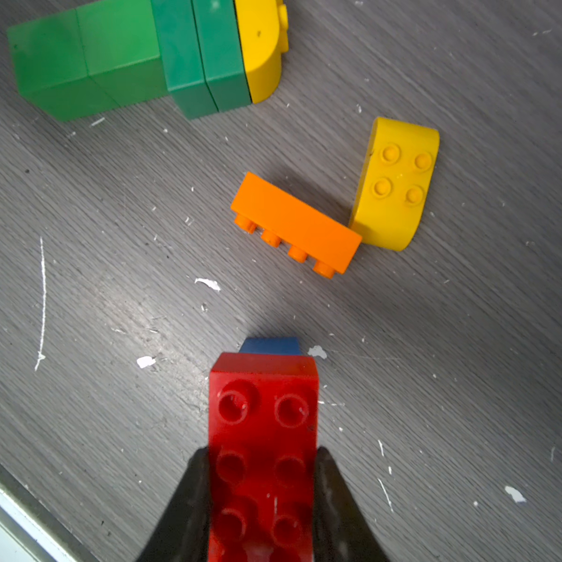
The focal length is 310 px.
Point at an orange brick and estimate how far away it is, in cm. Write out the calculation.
Position in the image: (292, 223)
Endpoints: (236, 195), (350, 260)
Apparent size = sqrt((350 - 236)**2 + (260 - 195)**2) = 131 px
Real size ~ 6.2 cm
Distance = focal length * real size / apparent size = 310 * 6.2 / 131 = 14.7 cm
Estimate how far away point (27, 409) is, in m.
0.200
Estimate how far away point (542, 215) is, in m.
0.169
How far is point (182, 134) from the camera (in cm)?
18.3
